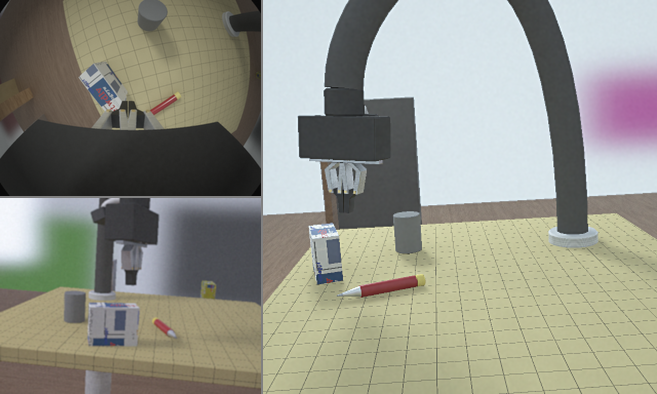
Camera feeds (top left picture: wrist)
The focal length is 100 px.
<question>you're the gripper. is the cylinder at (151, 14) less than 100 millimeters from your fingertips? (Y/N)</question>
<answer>N</answer>
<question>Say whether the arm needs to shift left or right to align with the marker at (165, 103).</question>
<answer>Relative to my fingers, the marker at (165, 103) is on my right.</answer>
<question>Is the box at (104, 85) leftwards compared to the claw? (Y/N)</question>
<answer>Y</answer>
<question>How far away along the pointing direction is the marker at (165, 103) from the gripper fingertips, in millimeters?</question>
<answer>Counting only the direction the gripper points, the marker at (165, 103) is ahead of the jaw tips by 88 millimeters.</answer>
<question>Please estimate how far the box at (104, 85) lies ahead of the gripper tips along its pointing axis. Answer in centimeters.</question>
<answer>The forward distance from the fingertips along the gripper's axis to the box at (104, 85) is 3.5 centimeters.</answer>
